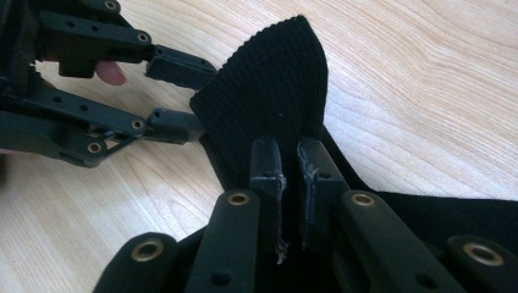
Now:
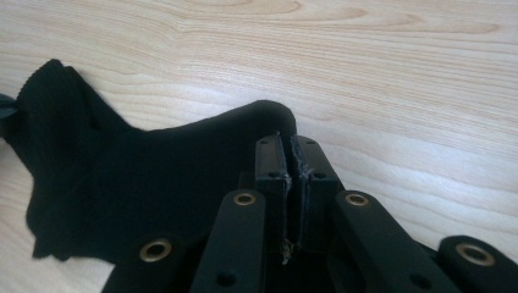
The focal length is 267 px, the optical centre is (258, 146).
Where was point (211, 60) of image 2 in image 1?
[474, 121]
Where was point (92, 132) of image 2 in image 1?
hidden
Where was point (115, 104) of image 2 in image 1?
[330, 131]
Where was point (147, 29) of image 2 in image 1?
[382, 40]
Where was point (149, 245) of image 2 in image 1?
on the gripper
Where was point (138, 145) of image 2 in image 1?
hidden
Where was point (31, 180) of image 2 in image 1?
[215, 188]
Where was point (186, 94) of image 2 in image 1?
[431, 157]
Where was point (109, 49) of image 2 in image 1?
[327, 49]
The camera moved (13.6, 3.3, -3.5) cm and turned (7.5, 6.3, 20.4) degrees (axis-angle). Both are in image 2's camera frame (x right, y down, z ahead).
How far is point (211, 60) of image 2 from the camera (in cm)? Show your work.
In image 1: (474, 121)
Lens distortion: small
Corrected for the turn = (474, 121) rotated by (-7.5, -6.3, -20.4) degrees = (412, 94)
Parallax in x = 412 − 211 = 201 px
Pixels from centre = 412 − 258 = 154 px
Depth = (focal length × move right − pixels from centre × move ahead) ÷ parallax = (267 × 13.6 − 154 × (-3.5)) ÷ 201 = (3631.2 − (-539)) ÷ 201 = 4170.2 ÷ 201 = 20.7 cm
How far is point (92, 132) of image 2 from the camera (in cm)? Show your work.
In image 1: hidden, so can't triangulate
Depth by eye ≈ 19.2 cm
